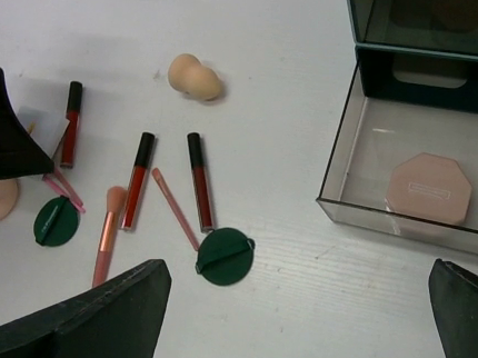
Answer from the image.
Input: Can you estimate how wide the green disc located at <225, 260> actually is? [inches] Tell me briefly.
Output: Somewhere near 2.0 in.
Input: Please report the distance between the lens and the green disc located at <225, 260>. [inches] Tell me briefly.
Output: Somewhere near 15.6 in.
